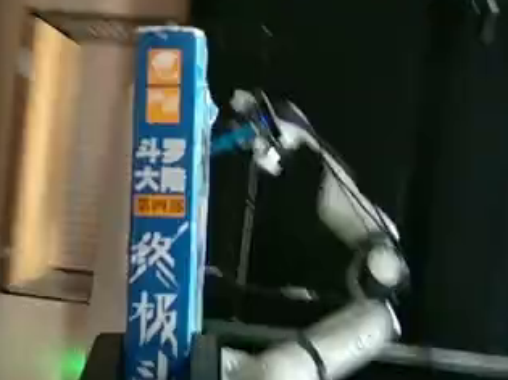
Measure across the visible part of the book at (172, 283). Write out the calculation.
Physical size ≈ 1.6 cm
Edges: (127, 282), (201, 285)
Size in pixels = sqrt((201 - 127)^2 + (285 - 282)^2) = 74 px
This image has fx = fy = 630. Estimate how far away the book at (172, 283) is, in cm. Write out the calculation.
Depth = focal length * physical size / size in pixels = 630 * 1.6 / 74 = 13.6 cm
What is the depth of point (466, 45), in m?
1.79
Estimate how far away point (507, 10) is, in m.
1.77
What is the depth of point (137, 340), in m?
0.13
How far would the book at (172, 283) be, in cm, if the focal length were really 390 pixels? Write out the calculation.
Depth = focal length * physical size / size in pixels = 390 * 1.6 / 74 = 8.4 cm
